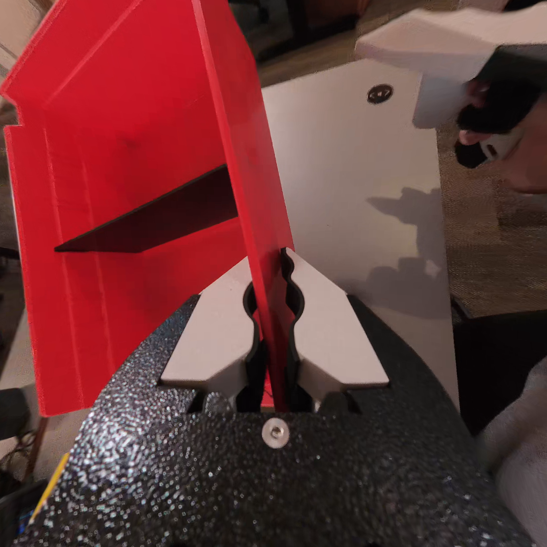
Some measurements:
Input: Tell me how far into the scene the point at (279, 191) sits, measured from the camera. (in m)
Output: 0.179 meters
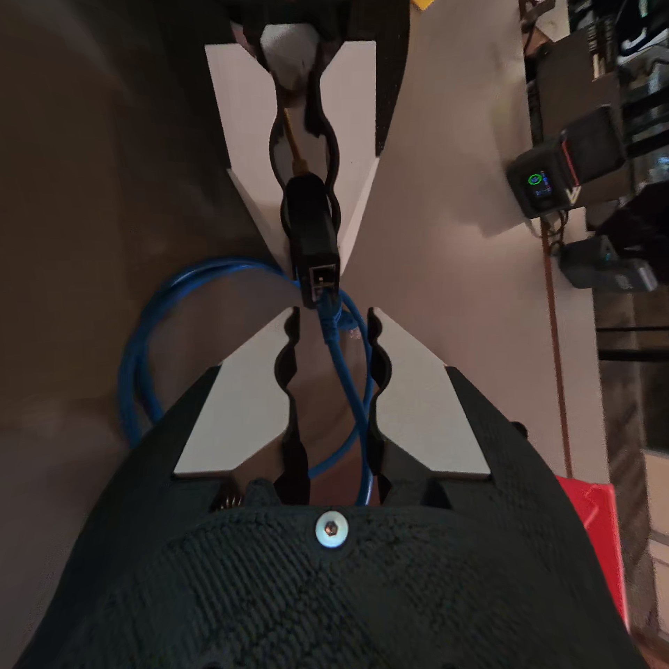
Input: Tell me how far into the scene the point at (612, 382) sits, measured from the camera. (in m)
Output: 2.511 meters
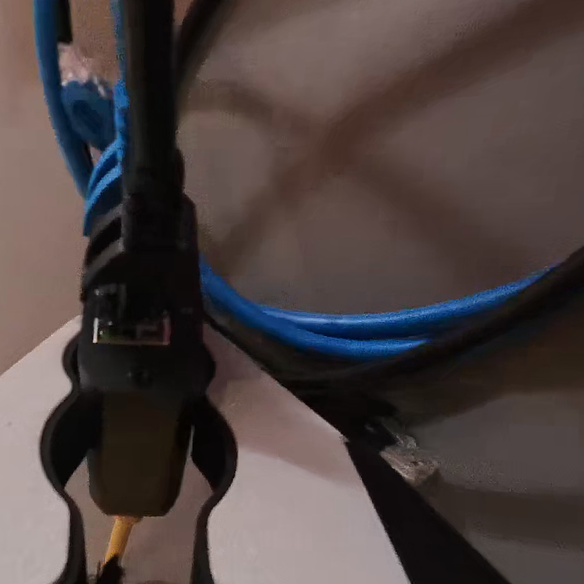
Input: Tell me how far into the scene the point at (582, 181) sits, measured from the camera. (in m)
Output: 0.138 meters
